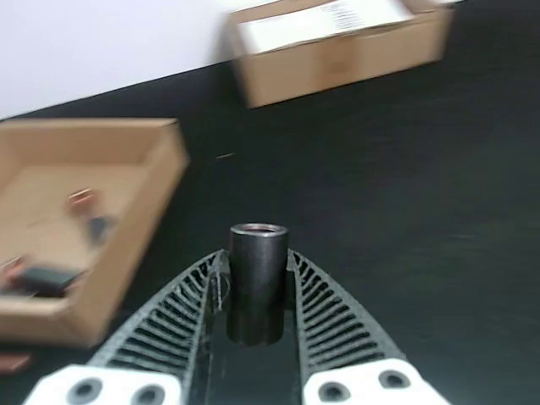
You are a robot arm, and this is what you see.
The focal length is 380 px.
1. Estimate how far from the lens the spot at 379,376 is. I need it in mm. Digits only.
78
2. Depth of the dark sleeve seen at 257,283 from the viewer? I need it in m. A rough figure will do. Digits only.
0.12
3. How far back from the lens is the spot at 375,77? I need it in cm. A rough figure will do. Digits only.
38
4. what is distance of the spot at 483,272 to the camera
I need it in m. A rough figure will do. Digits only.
0.22
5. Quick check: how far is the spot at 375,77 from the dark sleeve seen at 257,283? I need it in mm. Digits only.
311
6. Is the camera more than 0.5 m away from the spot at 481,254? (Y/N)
N.
